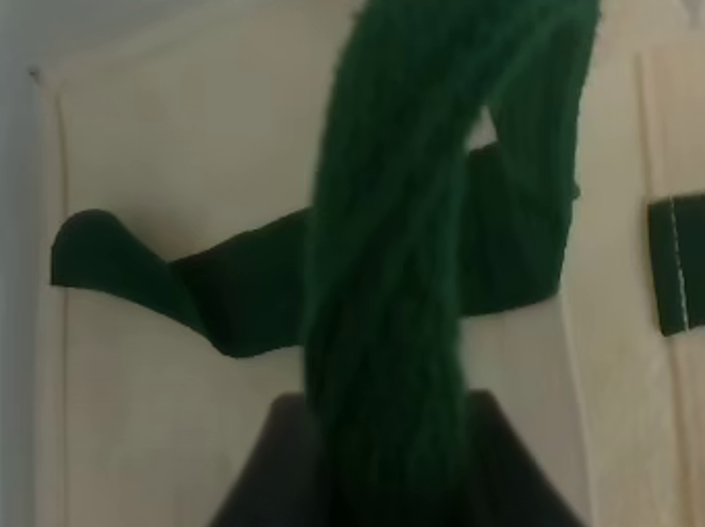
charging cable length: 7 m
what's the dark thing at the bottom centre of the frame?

the gripper's fingers

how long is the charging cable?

7 m

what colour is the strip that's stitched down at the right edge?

The strip at the right edge is dark green.

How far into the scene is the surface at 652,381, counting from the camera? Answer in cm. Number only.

46.8

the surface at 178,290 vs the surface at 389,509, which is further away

surface at 178,290

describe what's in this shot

A close-up of a green fabric strap held in a dark gripper, over cream fabric with visible seams.

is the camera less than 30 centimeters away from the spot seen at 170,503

no

